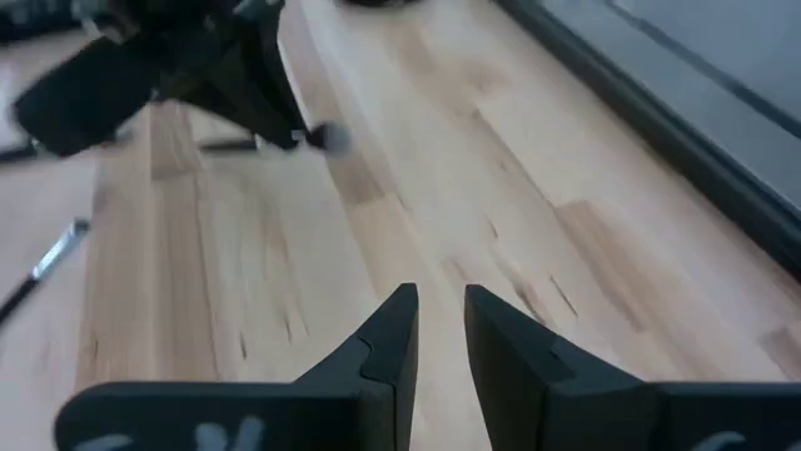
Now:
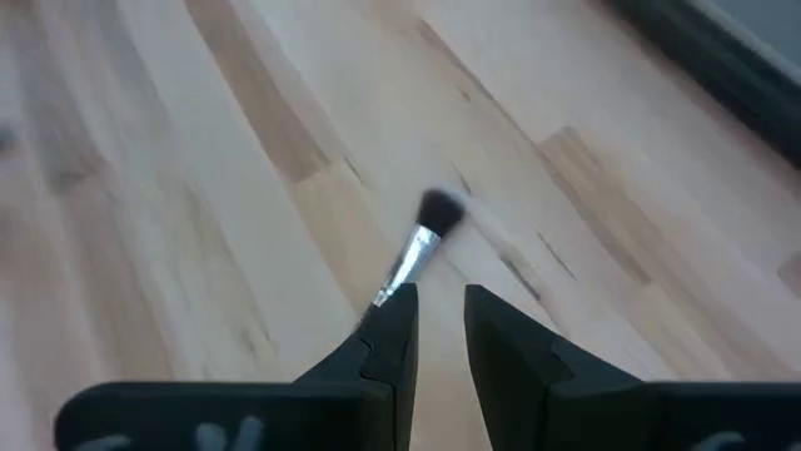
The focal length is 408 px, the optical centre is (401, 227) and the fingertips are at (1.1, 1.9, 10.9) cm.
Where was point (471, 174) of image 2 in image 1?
[498, 223]
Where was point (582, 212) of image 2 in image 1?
[589, 265]
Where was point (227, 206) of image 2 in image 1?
[293, 213]
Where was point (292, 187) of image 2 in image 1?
[350, 208]
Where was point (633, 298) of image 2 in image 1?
[627, 341]
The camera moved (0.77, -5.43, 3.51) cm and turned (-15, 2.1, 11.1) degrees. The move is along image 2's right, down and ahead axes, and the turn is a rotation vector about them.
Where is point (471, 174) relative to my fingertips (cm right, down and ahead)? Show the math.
Same point in image 1: (498, 223)
Lens distortion: small
Without the rotation = (498, 223) rotated by (15, -2.1, -11.1) degrees = (473, 96)
Parallax in y = 96 - 174 = -78 px
Pixels from centre = 96 - 227 = -131 px
Depth = (focal length * move down - pixels from centre * move ahead) / parallax = (408 * (-5.43) - (-131) * 3.51) / (-78) = (-2215.44 - (-459.81)) / (-78) = -1755.63 / (-78) = 22.5 cm
Right of the camera = (x - centre x) * depth / focal length = (471 - 401) * 22.5 / 408 = 3.9 cm
Down from the camera = (y - centre y) * depth / focal length = (174 - 227) * 22.5 / 408 = -2.9 cm
From the fingertips = (right, down, depth) - fingertips = (3.9, -2.9, 22.5) - (1.1, 1.9, 10.9) = (2.8, -4.8, 11.6) cm
Between the fingers? no
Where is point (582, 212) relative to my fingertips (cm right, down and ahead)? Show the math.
Same point in image 1: (589, 265)
Lens distortion: small
Without the rotation = (589, 265) rotated by (15, -2.1, -11.1) degrees = (568, 122)
Parallax in y = 122 - 212 = -90 px
Pixels from centre = 122 - 227 = -105 px
Depth = (focal length * move down - pixels from centre * move ahead) / parallax = (408 * (-5.43) - (-105) * 3.51) / (-90) = (-2215.44 - (-368.55)) / (-90) = -1846.89 / (-90) = 20.5 cm
Right of the camera = (x - centre x) * depth / focal length = (582 - 401) * 20.5 / 408 = 9.1 cm
Down from the camera = (y - centre y) * depth / focal length = (212 - 227) * 20.5 / 408 = -0.8 cm
From the fingertips = (right, down, depth) - fingertips = (9.1, -0.8, 20.5) - (1.1, 1.9, 10.9) = (8.0, -2.7, 9.6) cm
Between the fingers? no
